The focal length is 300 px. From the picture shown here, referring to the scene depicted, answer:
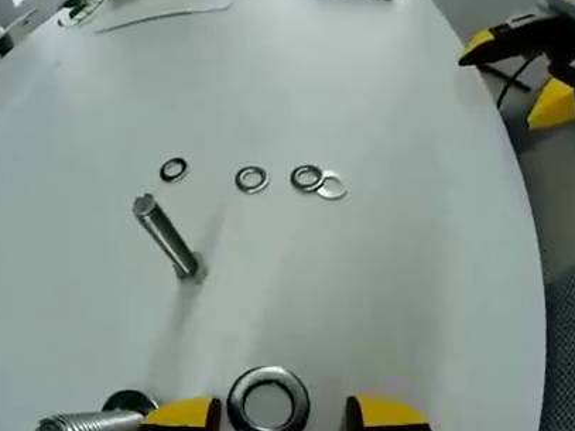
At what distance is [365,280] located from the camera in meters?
0.143

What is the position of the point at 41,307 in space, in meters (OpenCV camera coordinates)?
(-0.152, 0.048, 0.131)

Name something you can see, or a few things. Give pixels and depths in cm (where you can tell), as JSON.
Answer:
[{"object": "white table", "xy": [375, 93], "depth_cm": 22.3}, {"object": "stud", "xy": [166, 236], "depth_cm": 10.5}, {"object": "big washer", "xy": [269, 404], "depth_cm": 11.2}, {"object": "dark ring", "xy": [132, 402]}]

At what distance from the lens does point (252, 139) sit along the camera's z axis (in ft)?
0.632

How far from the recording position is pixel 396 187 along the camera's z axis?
173 mm

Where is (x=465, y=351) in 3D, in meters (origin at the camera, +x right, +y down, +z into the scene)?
(0.093, 0.065, 0.122)

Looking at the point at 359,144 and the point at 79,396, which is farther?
the point at 359,144

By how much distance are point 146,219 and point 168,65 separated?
233mm

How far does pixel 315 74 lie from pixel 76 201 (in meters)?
0.210

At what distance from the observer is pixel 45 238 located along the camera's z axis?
0.157 metres

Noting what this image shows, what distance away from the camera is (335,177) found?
0.176 m

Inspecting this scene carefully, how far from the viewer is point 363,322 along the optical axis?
0.431ft

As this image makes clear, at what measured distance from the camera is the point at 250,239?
0.154m

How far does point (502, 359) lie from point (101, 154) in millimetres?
297

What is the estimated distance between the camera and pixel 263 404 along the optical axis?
0.112m

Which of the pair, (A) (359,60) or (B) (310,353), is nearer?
(B) (310,353)

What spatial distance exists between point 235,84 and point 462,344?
0.791ft

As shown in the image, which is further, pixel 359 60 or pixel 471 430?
pixel 359 60
